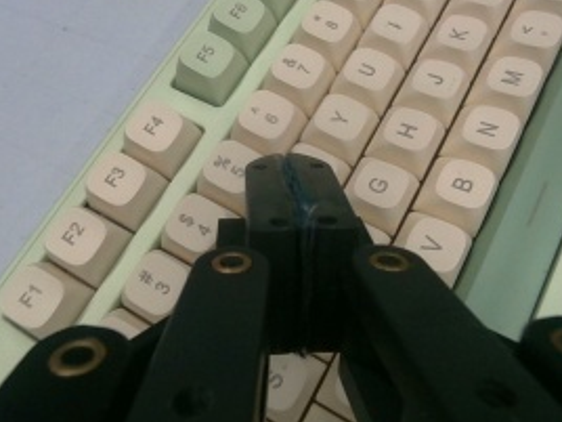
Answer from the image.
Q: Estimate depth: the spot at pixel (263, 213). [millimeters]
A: 90
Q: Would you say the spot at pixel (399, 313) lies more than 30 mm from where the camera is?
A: Yes.
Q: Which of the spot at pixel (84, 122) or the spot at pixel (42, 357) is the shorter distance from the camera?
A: spot at pixel (42, 357)
